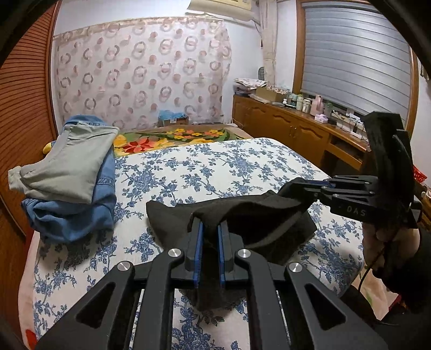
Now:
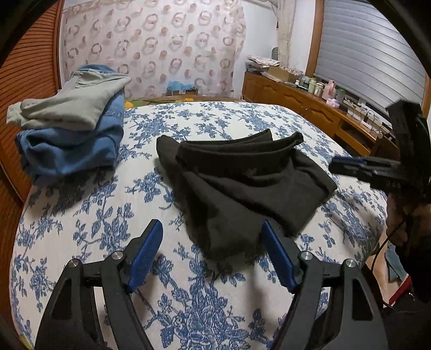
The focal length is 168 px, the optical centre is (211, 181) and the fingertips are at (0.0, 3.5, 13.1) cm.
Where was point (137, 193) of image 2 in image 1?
[135, 253]
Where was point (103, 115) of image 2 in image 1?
[96, 185]
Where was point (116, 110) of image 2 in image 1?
[107, 177]
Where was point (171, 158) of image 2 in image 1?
[159, 223]
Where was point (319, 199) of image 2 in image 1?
[298, 243]
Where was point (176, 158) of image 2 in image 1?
[163, 223]
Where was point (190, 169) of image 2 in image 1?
[176, 232]
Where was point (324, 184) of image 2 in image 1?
[303, 227]
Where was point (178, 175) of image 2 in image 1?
[167, 239]
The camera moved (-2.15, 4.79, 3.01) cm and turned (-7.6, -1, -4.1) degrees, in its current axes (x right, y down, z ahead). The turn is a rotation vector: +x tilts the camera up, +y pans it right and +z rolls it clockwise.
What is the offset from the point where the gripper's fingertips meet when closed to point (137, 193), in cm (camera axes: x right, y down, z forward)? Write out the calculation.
In image 1: (135, 253)
Lens distortion: too large to triangulate
Depth ~ 16.9 cm
Right of the camera ~ -8.0 cm
Down from the camera ~ 1.2 cm
Offset = (right, down, depth) - fingertips = (-8.0, 1.2, 16.9) - (0.0, 3.5, 13.1) = (-8.0, -2.3, 3.8) cm
Would closing now pinch that exact spot? no
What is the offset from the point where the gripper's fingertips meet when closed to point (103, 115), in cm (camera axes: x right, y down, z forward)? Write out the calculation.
In image 1: (96, 185)
Lens distortion: too large to triangulate
Depth ~ 15.7 cm
Right of the camera ~ -12.8 cm
Down from the camera ~ -7.9 cm
Offset = (right, down, depth) - fingertips = (-12.8, -7.9, 15.7) - (0.0, 3.5, 13.1) = (-12.8, -11.4, 2.6) cm
Would closing now pinch that exact spot? no
